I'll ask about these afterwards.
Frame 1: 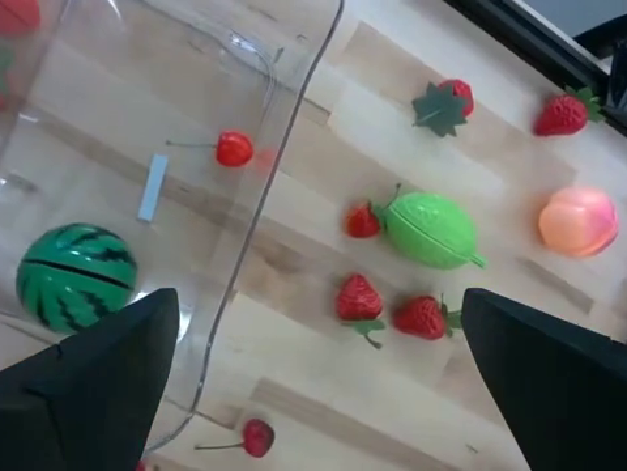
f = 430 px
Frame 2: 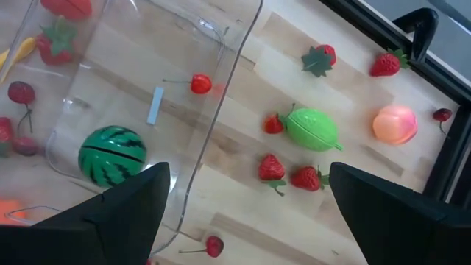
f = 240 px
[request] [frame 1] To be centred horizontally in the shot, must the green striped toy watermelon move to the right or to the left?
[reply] right
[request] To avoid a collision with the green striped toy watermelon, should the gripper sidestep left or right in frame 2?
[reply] right
